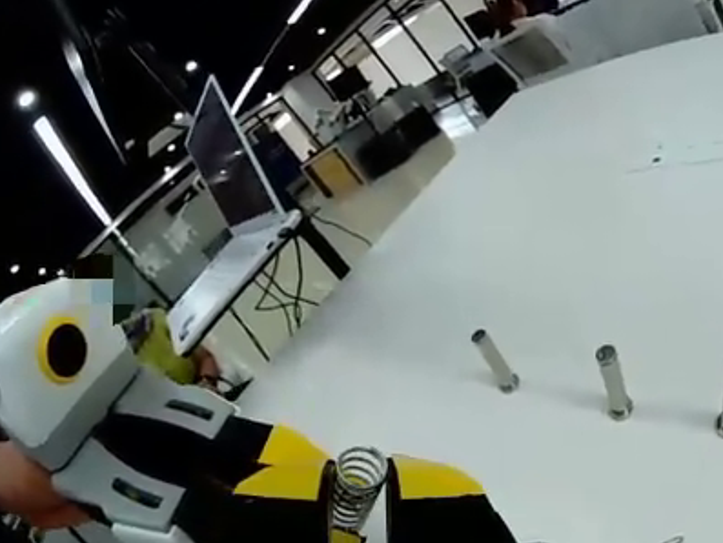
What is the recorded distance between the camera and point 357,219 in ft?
13.194

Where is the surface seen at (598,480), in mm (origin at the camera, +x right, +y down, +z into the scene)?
(136, 116, 166)

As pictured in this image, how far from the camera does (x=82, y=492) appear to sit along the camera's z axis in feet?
0.353

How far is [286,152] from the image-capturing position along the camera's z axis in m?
5.541

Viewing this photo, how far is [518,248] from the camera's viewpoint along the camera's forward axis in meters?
0.408

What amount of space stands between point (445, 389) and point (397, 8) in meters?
6.196

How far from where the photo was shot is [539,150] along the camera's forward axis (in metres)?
0.580

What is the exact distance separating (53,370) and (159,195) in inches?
234.43

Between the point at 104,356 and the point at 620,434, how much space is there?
27.9cm

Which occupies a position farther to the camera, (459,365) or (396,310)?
(396,310)

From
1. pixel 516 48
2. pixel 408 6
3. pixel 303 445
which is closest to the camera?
pixel 303 445

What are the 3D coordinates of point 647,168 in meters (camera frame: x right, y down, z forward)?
(0.330, -0.124, 0.345)

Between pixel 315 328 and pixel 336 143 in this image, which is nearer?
pixel 315 328

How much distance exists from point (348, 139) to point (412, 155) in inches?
34.16

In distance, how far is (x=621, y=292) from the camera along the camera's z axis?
259 millimetres

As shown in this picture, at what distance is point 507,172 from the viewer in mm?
596

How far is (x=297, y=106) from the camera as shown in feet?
18.057

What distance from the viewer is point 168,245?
203.79 inches

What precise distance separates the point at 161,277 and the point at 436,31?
17.869 feet

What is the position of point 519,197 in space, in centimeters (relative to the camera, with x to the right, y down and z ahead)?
(21.9, -10.4, 49.7)

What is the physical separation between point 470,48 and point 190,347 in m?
5.692

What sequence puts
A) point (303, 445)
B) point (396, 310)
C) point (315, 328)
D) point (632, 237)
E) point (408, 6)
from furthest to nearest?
point (408, 6) > point (315, 328) > point (396, 310) > point (632, 237) > point (303, 445)

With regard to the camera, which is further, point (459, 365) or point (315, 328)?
point (315, 328)
